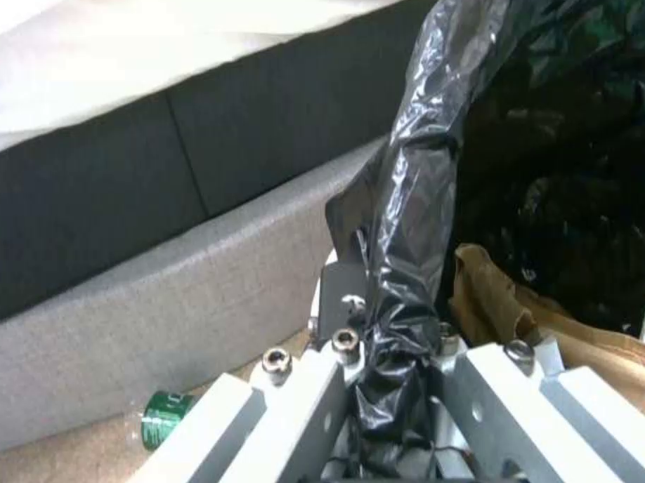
Point <157, 290> is how far from the camera? No need to be exact. 0.41 metres
How far do you reckon point <313, 39> is from point <213, 111>? No need to be exact. 0.12 metres
Please report the distance between the lens and point <313, 39>. No need to be exact. 0.38 metres
Based on this photo, what's the distance between point <79, 342> and point <157, 290>? No need to be exact. 0.11 metres
What's the distance from my viewpoint to point <213, 202>? No need to be exact. 0.42 metres
I'm trying to figure out if point <79, 342> or point <109, 169> is closer to the camera. Which? Point <109, 169>
